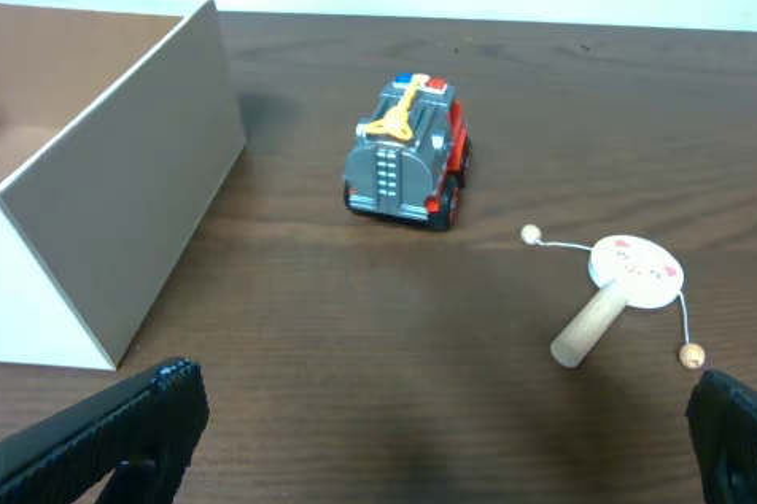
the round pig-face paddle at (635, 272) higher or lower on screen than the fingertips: higher
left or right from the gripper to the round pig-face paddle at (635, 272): right
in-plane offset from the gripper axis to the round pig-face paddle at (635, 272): right by 10.1 cm, down by 6.8 cm
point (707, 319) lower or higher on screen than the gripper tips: higher
